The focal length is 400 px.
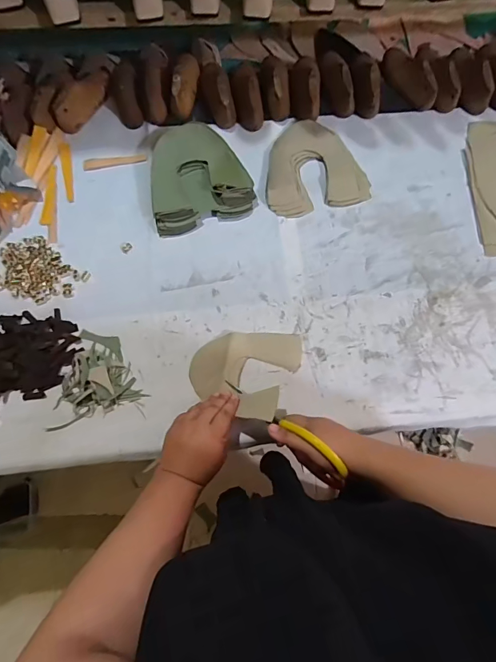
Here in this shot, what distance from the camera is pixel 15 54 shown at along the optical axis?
97.7cm

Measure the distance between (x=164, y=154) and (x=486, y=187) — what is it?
553 mm

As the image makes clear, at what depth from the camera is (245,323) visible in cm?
63.2

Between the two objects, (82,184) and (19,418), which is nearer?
(19,418)

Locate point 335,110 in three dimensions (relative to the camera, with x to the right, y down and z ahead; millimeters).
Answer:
(157, -393, 725)

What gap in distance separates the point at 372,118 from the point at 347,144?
7.3 cm

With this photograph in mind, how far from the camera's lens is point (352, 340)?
2.056ft

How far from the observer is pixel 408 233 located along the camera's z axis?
2.195 feet

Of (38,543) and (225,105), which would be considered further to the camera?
(38,543)

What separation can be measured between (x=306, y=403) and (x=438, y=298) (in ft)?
0.907

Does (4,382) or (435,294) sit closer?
(4,382)

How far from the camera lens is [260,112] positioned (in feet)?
2.337

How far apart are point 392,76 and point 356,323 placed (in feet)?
1.618

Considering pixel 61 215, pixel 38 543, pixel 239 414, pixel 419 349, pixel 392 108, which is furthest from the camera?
pixel 38 543

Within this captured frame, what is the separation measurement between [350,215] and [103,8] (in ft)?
1.761

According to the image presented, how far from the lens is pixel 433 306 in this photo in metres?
0.641

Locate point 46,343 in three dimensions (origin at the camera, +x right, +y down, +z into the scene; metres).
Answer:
(-0.312, 0.019, 0.606)

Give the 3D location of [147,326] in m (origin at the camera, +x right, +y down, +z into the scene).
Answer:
(-0.161, -0.007, 0.632)

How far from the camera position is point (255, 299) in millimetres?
644

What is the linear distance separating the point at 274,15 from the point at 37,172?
48.6cm

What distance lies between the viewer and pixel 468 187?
698mm

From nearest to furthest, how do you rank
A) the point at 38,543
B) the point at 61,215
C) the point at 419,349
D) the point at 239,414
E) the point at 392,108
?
the point at 239,414 → the point at 419,349 → the point at 61,215 → the point at 392,108 → the point at 38,543

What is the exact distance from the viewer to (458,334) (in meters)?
0.628
